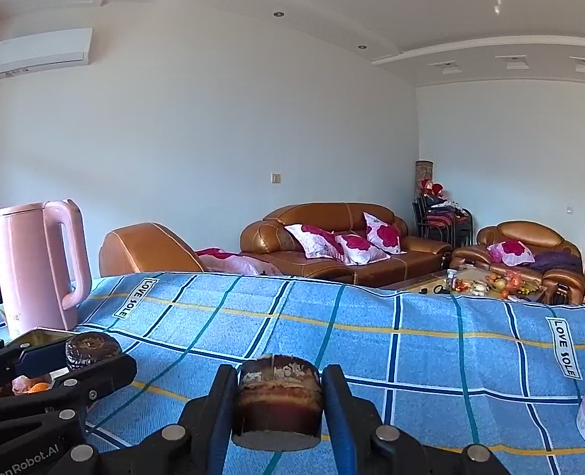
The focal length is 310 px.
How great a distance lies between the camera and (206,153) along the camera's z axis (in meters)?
2.48

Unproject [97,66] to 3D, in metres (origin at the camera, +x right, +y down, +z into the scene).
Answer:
(-1.471, -1.440, 1.827)

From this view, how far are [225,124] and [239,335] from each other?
251.7 centimetres

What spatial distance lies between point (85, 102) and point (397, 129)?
365.4cm

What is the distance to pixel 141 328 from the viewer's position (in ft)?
1.25

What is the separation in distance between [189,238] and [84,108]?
4.606ft

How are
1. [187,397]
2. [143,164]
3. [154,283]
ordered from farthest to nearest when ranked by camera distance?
[143,164], [154,283], [187,397]

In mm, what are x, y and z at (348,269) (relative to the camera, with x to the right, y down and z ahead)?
(414, 227, 2246)

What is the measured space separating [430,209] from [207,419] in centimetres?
402.9

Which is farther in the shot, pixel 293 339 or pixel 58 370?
pixel 293 339

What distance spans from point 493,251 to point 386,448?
11.134 ft

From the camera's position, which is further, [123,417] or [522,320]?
[522,320]

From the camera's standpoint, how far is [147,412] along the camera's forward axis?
0.22m

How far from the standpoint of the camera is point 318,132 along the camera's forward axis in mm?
3162

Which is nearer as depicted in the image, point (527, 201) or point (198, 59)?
point (198, 59)

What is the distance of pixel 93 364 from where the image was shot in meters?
0.12

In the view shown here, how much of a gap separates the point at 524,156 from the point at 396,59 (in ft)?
6.50

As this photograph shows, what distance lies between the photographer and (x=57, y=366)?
0.456 feet

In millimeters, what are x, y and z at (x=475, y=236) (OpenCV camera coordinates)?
(2374, -101, 3544)

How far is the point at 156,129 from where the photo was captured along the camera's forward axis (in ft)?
7.23

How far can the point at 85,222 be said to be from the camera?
1933 millimetres

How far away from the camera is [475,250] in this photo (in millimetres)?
2901

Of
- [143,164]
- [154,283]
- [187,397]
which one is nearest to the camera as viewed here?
[187,397]
